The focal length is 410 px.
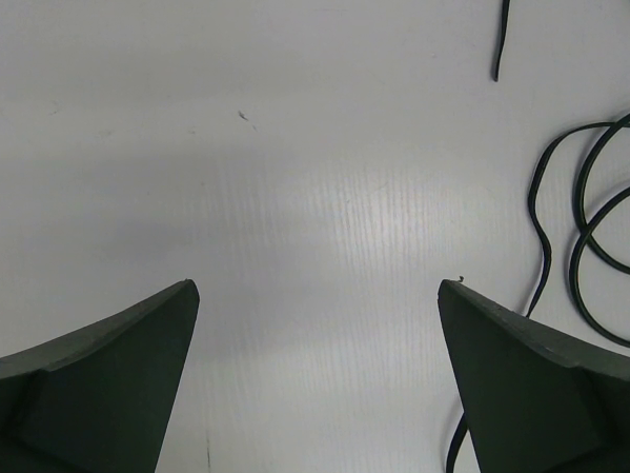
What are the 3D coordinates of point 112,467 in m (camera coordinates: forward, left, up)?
(0.089, 0.045, -0.051)

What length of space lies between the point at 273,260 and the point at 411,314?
0.10 meters

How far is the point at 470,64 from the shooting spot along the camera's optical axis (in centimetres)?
28.1

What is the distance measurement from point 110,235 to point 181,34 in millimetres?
136

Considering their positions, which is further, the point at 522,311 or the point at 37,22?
the point at 522,311

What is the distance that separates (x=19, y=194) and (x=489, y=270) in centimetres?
31.6

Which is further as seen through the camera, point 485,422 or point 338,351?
point 338,351

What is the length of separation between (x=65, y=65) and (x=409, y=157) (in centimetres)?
22.6

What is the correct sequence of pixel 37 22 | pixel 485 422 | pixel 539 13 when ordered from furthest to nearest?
pixel 539 13, pixel 37 22, pixel 485 422

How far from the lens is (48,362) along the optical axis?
0.08 m

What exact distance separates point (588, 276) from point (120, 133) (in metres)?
0.34

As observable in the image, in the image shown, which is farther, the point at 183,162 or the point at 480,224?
the point at 480,224

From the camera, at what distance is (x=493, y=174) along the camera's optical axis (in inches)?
11.31

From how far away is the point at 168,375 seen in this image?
0.12 m

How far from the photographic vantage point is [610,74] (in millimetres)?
292

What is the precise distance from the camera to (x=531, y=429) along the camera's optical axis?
0.08 meters

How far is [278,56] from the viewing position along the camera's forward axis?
0.27 metres

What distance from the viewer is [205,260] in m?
0.27

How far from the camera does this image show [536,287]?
29.7 centimetres

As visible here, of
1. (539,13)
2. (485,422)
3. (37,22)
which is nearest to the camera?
(485,422)

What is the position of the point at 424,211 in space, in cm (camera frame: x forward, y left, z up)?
(28.3, -7.4, 1.7)

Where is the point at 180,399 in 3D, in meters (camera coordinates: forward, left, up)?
(0.273, 0.093, -0.111)

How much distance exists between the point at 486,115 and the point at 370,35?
9.7 centimetres
